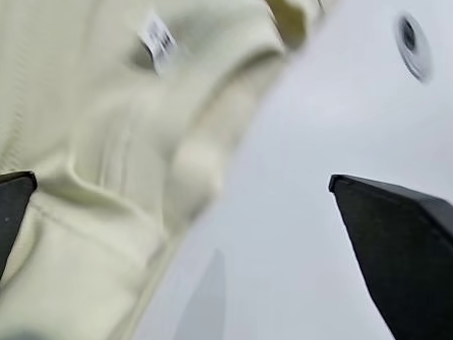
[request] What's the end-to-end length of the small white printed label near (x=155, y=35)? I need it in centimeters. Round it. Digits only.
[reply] 2
